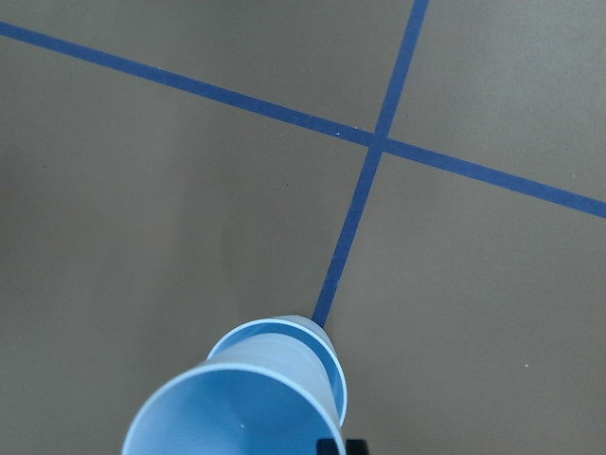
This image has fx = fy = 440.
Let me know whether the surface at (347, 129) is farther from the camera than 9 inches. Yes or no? Yes.
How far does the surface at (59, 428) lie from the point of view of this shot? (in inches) 12.7 inches.
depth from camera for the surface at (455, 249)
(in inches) 11.7 inches.
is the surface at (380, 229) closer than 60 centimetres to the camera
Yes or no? Yes.
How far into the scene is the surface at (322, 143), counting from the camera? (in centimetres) 31.0 centimetres.
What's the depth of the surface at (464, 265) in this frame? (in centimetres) 29.6 centimetres.
